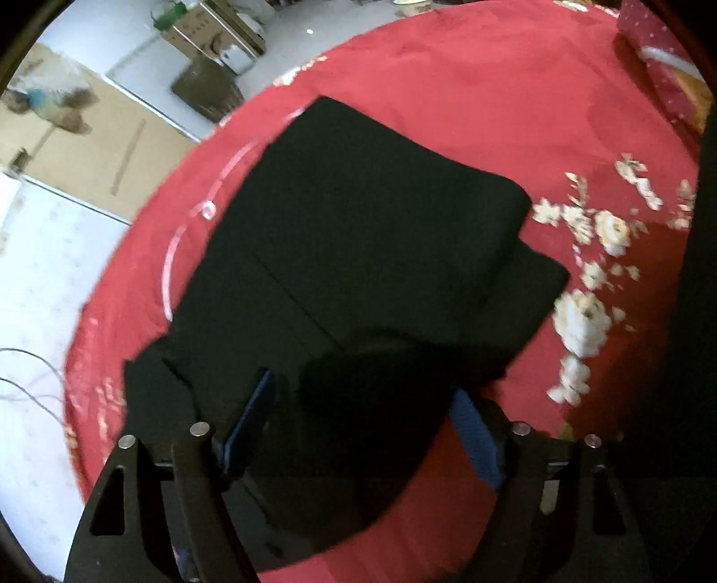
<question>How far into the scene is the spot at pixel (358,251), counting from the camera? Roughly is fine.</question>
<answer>Close to 13 cm.</answer>
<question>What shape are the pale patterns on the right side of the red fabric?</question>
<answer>Flower-shaped</answer>
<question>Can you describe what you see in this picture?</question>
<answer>A folded black cloth lies on a red floral fabric in front of two dark gripper fingers, with some boxes and clutter on the floor in the background.</answer>
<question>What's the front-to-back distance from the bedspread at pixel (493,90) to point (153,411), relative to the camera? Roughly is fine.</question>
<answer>Estimated 6 cm.</answer>
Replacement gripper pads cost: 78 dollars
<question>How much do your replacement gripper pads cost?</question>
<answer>78 dollars</answer>
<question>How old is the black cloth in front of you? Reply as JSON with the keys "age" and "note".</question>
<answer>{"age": null, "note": "The photo can't show how old the black cloth is."}</answer>
